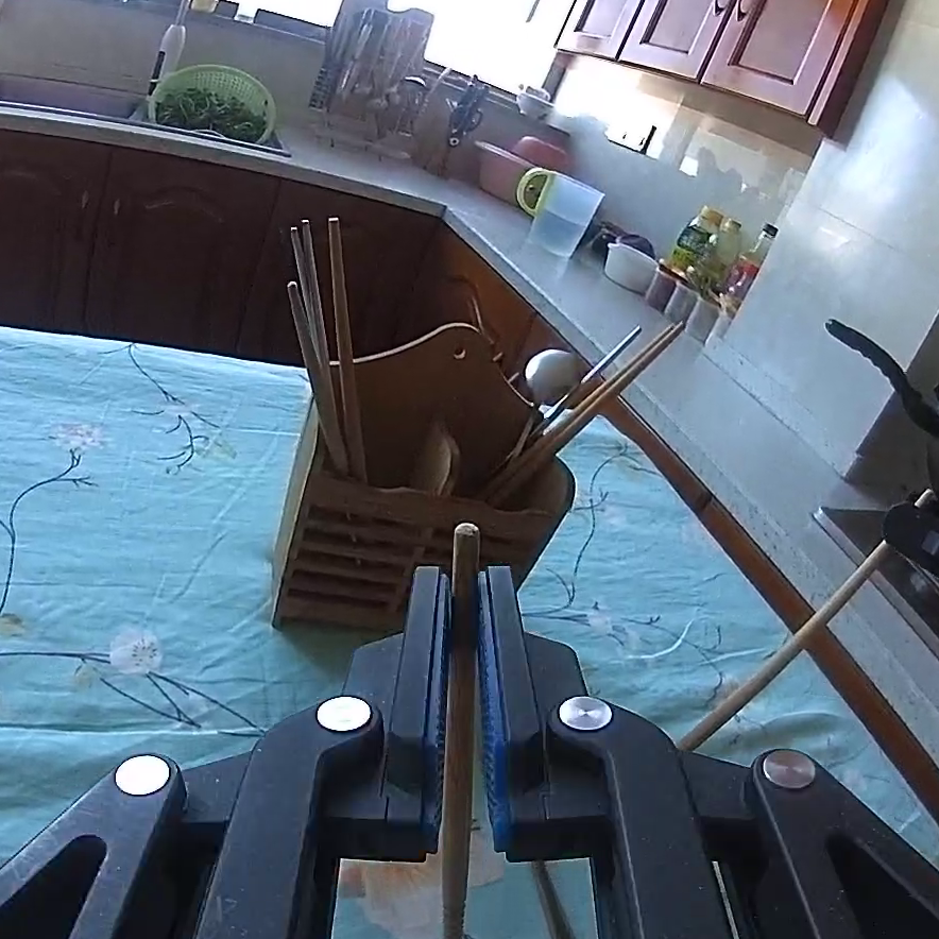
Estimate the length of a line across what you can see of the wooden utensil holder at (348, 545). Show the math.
True size ≈ 15.0 cm
Edge pixels: (282, 516), (534, 564)
Apparent size = √((534 - 282)² + (564 - 516)²) = 257 px
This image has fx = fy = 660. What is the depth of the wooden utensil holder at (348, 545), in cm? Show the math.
Depth = focal length · true size / apparent size = 660 · 15.0 / 257 = 38.5 cm
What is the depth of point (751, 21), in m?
0.995
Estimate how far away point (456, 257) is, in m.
1.333
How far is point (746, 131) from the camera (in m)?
1.342
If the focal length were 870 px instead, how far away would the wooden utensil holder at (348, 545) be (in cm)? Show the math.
Depth = focal length · true size / apparent size = 870 · 15.0 / 257 = 50.8 cm
